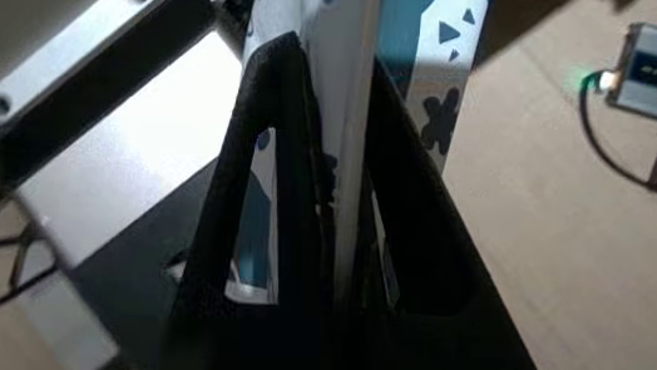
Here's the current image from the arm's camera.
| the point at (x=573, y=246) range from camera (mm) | 1081 |
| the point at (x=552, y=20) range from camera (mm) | 1037 |
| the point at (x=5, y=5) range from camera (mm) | 326 |
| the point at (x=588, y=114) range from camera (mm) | 1048 |
